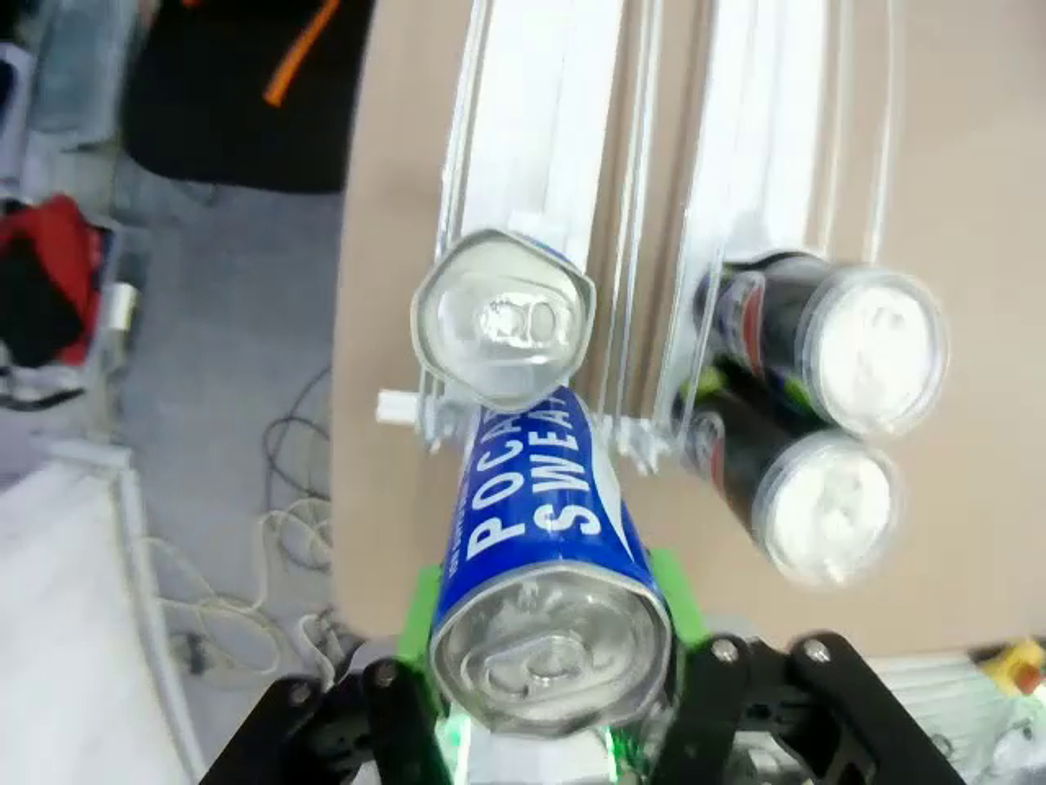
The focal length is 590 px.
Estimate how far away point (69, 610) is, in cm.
107.1
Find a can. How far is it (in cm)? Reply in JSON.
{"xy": [549, 645], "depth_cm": 10.7}
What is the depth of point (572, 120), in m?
0.275
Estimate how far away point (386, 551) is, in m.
0.355
